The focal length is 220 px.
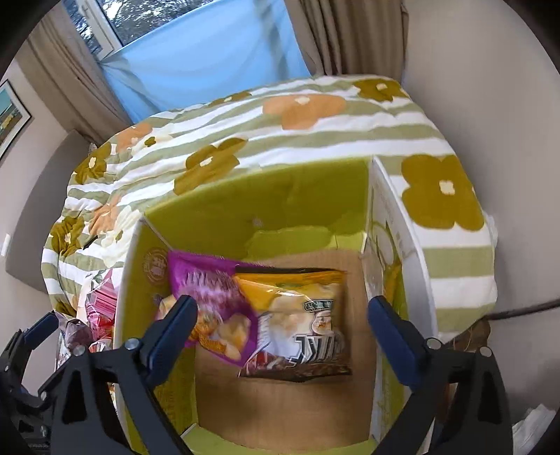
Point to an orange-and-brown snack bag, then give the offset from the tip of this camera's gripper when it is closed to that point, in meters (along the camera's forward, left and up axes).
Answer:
(300, 322), offset (0.030, -0.014, -0.028)

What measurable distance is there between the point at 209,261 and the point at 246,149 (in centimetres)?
54.1

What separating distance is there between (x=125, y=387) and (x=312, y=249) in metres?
0.233

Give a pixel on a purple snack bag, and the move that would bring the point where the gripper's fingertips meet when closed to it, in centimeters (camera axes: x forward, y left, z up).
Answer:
(207,294), offset (4.9, 6.7, -1.1)

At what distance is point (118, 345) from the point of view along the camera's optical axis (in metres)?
0.140

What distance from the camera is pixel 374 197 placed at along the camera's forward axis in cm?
17.1

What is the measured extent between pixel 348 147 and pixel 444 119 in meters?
0.518

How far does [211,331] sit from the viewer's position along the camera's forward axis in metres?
0.171

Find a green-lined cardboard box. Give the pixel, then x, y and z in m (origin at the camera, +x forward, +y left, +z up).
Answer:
[280, 195], at (0.201, 0.001, 0.042)

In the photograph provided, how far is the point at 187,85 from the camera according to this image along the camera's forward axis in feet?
3.298

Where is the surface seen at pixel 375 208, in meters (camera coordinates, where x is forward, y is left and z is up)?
(0.176, -0.083, 0.028)

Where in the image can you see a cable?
(519, 312)

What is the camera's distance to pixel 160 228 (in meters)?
0.214

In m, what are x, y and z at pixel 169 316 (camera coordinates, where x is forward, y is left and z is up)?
(0.085, 0.052, -0.035)

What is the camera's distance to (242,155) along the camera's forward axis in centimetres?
64.1

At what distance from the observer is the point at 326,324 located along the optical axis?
0.156m

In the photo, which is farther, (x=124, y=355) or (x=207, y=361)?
(x=207, y=361)

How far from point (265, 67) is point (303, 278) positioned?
1.315 m

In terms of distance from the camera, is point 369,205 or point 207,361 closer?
point 369,205

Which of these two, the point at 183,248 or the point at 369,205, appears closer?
the point at 369,205

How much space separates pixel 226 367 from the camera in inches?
8.84
